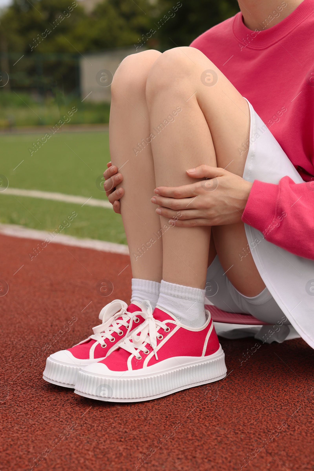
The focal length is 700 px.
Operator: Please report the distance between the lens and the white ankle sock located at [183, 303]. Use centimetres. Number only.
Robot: 113.3
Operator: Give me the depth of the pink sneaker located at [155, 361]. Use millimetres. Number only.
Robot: 1096
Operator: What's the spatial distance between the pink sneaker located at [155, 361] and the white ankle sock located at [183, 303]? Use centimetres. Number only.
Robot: 10.7
